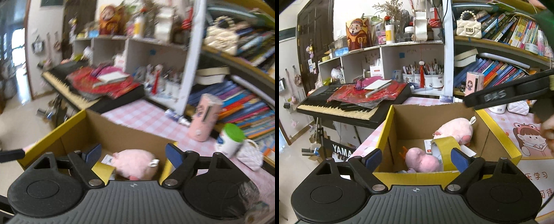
Tell me the distance from the viewpoint to the white carton near 377,71. Use metres. Digits only.
0.803
Tell me the distance from the camera to the black keyboard stand panel near 341,152. Use metres. Digits only.
0.916
distance from camera to the white booklet near 377,84 (metres)? Digits only.
0.671
What is the depth value of the red cloth near 354,96 (metres)? Digits only.
0.593
Depth estimate for pixel 348,38, please. Use metres. Digits only.
0.645
